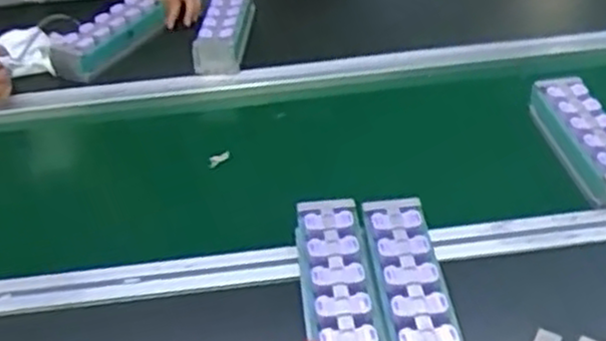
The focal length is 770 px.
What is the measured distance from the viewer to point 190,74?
0.985 m

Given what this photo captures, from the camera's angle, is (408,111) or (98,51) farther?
(408,111)

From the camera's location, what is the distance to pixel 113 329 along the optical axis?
2.294 ft

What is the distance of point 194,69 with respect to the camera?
38.78 inches

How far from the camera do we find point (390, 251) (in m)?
0.662

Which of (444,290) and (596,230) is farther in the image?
(596,230)

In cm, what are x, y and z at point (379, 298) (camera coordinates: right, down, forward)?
(6.1, 10.2, 62.4)

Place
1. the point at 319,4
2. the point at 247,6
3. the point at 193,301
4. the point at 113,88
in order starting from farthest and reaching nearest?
the point at 319,4 → the point at 247,6 → the point at 113,88 → the point at 193,301

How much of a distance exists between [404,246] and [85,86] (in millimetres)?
506

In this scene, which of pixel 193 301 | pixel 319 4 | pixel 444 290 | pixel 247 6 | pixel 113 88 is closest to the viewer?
pixel 444 290

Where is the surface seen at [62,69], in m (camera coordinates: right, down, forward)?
(-0.309, -0.130, 0.976)

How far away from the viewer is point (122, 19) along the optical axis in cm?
102.7

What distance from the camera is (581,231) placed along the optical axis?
74.2cm

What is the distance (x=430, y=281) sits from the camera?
25.00 inches

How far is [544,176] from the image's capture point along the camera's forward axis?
1.189m

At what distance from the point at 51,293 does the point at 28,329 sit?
0.120ft

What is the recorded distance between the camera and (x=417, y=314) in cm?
61.0

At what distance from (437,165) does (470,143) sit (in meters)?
0.063

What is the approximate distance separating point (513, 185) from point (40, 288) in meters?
0.761

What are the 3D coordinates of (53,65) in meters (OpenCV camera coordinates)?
(-0.324, -0.136, 0.983)

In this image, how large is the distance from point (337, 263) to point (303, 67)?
41.2 centimetres

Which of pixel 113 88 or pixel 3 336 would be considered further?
pixel 113 88

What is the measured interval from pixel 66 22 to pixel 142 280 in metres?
0.473
